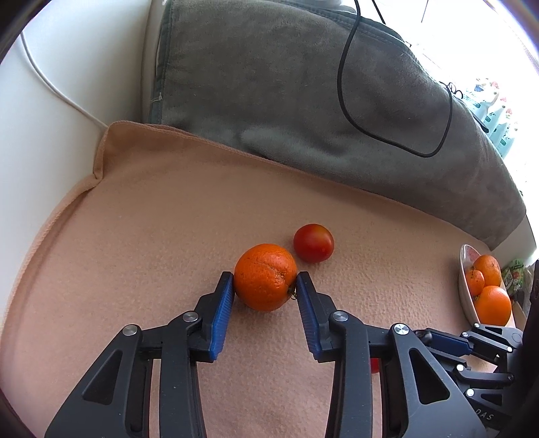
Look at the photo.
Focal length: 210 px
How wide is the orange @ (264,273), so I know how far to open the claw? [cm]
3.4 cm

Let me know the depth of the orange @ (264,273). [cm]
The orange @ (264,273) sits about 10.6 cm away.

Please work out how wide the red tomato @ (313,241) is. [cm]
It's about 3.2 cm across.

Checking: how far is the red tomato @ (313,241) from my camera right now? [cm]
15.0 cm, roughly.

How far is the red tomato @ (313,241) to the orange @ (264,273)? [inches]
They're about 2.3 in apart.

